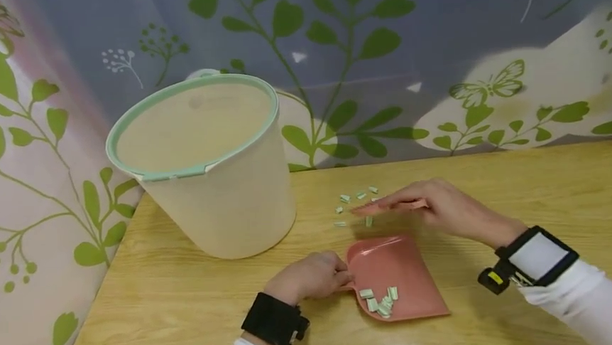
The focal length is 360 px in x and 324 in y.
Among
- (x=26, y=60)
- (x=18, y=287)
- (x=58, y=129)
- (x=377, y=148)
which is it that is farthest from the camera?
(x=377, y=148)

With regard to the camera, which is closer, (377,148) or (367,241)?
(367,241)

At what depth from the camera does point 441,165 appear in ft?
2.434

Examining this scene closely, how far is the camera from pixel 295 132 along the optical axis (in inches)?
27.48

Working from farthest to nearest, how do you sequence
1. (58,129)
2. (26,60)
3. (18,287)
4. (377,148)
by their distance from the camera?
(377,148) → (58,129) → (26,60) → (18,287)

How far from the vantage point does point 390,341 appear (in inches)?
20.27

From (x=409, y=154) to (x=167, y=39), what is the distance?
0.516 m

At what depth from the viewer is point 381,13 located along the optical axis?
0.494 meters

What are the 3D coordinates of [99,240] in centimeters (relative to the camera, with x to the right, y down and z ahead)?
(-37.7, 13.7, 64.4)

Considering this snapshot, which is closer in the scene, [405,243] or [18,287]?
[18,287]

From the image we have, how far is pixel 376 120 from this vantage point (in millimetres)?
663

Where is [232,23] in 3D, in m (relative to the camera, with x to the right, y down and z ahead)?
(-0.113, -0.254, 0.525)

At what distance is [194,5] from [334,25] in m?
0.213

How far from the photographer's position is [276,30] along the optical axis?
52.7 centimetres

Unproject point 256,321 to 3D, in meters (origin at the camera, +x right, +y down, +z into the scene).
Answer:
(-0.061, 0.200, 0.452)

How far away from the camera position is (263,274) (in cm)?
62.1

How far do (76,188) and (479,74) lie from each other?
71.5 cm

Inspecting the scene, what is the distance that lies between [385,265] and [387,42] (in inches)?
15.06

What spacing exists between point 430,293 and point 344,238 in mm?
160

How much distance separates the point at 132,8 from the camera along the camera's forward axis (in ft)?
1.664

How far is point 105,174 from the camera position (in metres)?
0.711

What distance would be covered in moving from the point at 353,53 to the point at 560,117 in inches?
16.03
